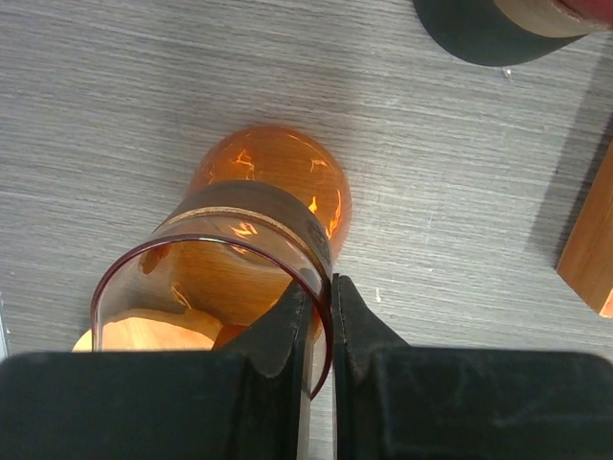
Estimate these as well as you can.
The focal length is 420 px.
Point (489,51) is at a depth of 0.176 m.
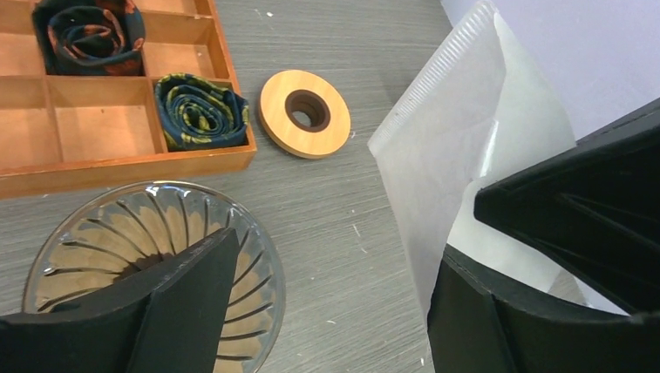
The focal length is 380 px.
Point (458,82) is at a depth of 0.126 m.
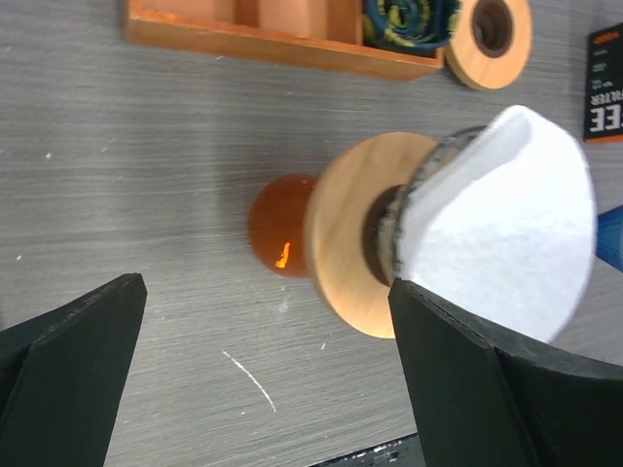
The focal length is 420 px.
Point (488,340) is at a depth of 0.091 m.
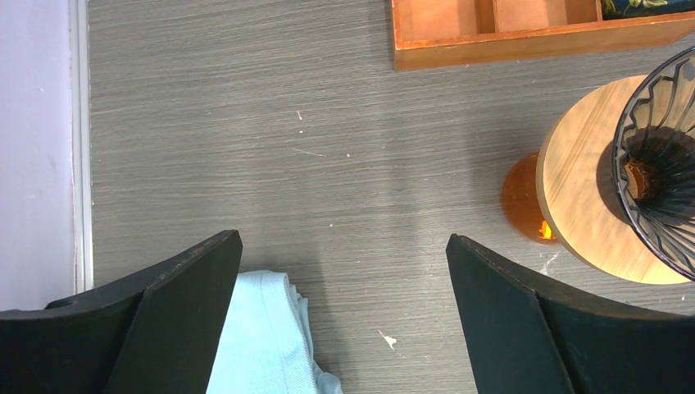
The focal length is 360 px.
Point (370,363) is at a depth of 0.349 m.
